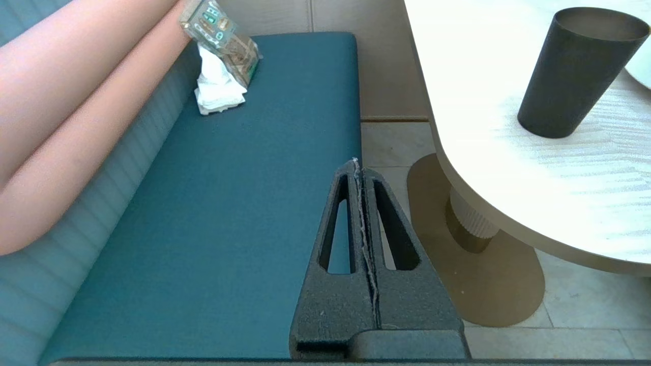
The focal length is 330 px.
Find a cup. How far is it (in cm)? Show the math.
Location: (574, 71)
Edges: (543, 43), (604, 91)
Span in pixels = sqrt((604 - 543)^2 + (91 - 43)^2) = 78 px
Real span ≈ 7.8 cm
Distance = focal length * real span / span in pixels = 330 * 7.8 / 78 = 33.0 cm
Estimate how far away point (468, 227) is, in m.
1.016
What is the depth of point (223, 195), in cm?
73.6
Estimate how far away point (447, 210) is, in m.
1.177
